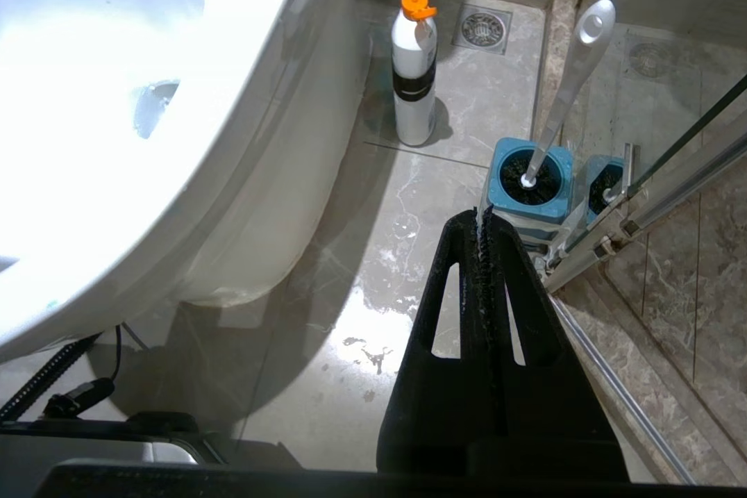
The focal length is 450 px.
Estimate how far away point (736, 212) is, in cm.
74.1
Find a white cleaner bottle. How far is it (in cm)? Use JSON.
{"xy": [414, 74], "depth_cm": 58.9}
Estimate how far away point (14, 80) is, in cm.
44.0
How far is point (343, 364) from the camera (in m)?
0.65
